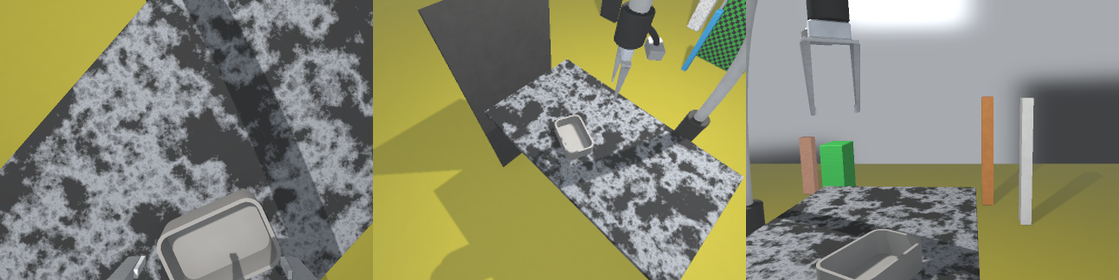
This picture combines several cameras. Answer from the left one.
Input: If we only count the gripper's forward direction, how far is the bin from the fingertips?
Output: Something like 27.3 cm.
Input: State whether the bin appears left or right of the gripper.
Output: It's right for the bin.
